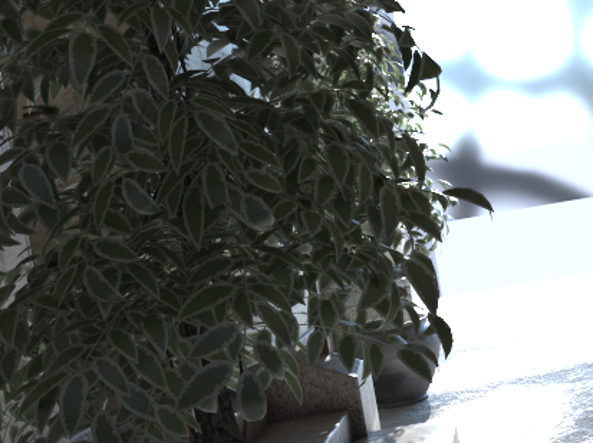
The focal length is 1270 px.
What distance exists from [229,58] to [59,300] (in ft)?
1.67

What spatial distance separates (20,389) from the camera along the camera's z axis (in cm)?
162

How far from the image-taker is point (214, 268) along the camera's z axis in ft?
4.89

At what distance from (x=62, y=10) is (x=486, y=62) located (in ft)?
20.4

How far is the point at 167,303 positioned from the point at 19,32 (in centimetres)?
37

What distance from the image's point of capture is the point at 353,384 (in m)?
3.94

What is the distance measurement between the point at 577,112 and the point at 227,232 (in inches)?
246

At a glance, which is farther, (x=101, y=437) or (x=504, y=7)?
(x=504, y=7)

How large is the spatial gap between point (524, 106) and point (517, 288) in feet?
4.86

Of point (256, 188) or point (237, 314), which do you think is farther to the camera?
point (256, 188)

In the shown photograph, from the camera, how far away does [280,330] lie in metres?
1.42

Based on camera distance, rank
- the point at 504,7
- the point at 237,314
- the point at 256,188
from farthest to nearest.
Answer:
the point at 504,7, the point at 256,188, the point at 237,314

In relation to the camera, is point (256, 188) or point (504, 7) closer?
point (256, 188)

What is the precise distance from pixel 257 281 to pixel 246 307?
70mm

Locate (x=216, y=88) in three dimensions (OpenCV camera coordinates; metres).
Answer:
(-0.10, -0.16, 1.55)

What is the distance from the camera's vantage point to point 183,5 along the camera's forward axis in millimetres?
1407

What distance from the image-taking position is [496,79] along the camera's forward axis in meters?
7.66

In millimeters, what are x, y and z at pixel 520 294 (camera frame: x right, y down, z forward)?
(1447, 476, 8164)

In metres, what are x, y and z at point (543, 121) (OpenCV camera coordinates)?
(1.50, -0.61, 7.62)

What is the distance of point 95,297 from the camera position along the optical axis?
142cm

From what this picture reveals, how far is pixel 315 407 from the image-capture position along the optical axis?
397cm

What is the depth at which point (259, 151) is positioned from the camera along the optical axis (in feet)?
4.86

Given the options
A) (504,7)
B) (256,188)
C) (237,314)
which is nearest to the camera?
(237,314)
